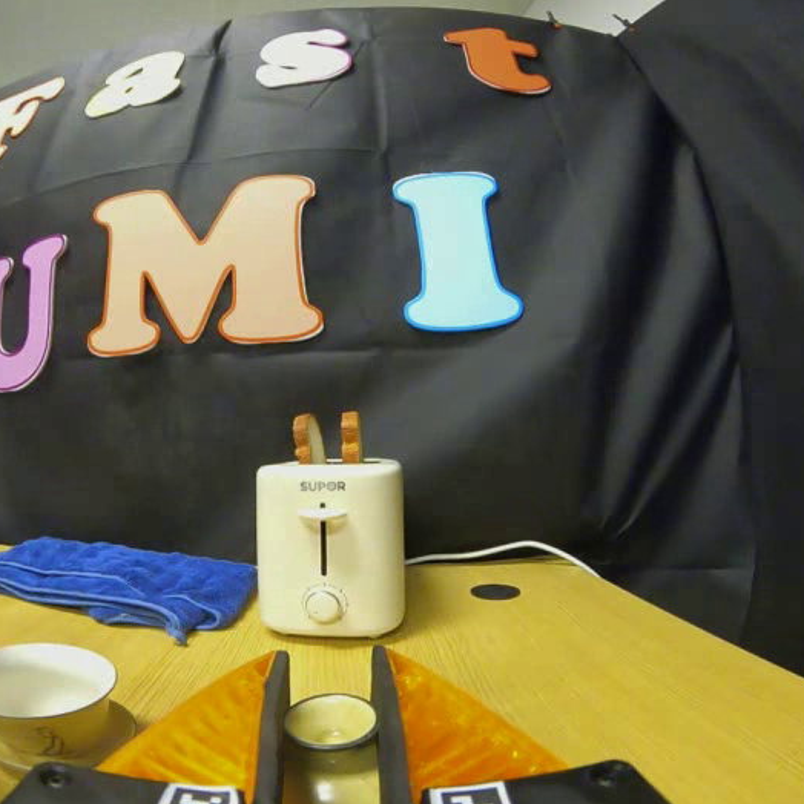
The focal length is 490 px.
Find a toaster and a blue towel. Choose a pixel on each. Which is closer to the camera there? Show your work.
Toaster: at (332, 546), depth ~ 40.6 cm
Blue towel: at (120, 586), depth ~ 46.8 cm
Depths: 40.6 < 46.8
Answer: toaster
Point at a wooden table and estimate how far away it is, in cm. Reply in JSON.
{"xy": [657, 708], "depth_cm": 22.2}
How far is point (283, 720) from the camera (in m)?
0.11
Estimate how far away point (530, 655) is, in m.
0.35
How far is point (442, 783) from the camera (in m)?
0.07
